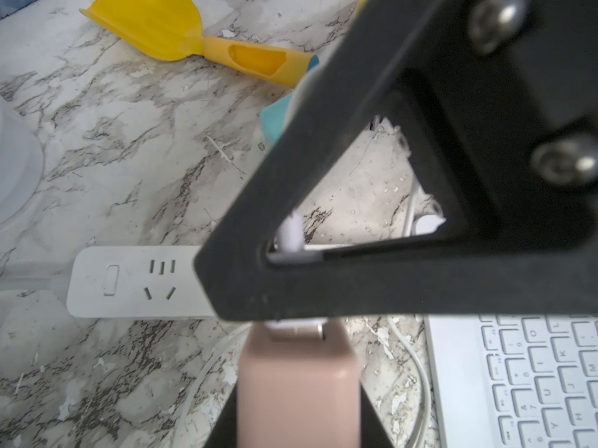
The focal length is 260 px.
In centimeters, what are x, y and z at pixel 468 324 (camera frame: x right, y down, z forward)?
(11.6, 6.5, 18.1)

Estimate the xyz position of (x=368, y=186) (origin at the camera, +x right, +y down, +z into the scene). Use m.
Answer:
(0.055, -0.028, 0.210)

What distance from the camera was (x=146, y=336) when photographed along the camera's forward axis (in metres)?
0.170

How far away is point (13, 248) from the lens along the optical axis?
0.594ft

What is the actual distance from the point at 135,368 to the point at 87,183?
0.447 ft

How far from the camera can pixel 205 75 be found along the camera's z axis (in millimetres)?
231

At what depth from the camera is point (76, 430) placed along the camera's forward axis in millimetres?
154

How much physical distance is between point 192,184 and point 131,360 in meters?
0.121

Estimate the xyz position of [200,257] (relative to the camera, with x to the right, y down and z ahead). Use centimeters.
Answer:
(-2.3, 0.7, 6.0)

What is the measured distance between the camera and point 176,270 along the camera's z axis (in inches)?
6.22

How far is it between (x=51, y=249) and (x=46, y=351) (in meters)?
0.065

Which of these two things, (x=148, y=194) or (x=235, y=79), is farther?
(x=235, y=79)

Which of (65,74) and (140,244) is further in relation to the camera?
(65,74)

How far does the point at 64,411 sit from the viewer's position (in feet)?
0.512

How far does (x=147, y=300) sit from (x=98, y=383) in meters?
0.066

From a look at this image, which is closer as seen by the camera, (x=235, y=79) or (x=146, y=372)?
(x=146, y=372)

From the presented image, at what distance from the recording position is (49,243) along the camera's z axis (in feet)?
0.603

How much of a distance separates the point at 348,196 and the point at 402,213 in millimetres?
43

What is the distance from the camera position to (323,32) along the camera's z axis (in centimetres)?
25.2

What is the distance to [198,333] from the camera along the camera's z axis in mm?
172

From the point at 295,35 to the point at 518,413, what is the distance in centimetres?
32.6
